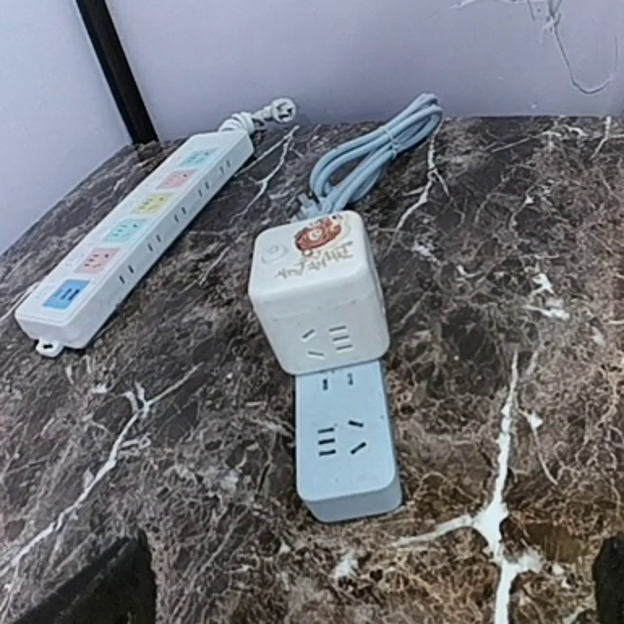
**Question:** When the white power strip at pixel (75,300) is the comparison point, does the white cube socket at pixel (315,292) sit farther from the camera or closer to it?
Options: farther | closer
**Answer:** closer

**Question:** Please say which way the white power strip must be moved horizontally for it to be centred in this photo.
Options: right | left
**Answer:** right

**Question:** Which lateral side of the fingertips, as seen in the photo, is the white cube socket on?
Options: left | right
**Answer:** left

